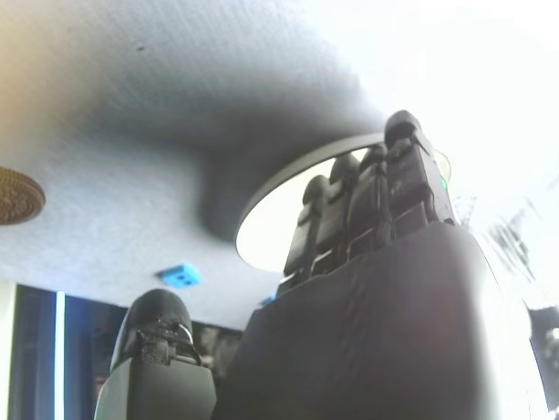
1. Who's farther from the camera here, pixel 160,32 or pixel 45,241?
pixel 45,241
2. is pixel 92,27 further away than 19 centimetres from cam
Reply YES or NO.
NO
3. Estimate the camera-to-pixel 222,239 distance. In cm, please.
28.2 centimetres
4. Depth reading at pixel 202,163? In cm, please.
19.1 centimetres
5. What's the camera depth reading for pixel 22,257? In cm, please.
21.5 centimetres
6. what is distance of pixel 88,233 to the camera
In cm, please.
21.6 centimetres
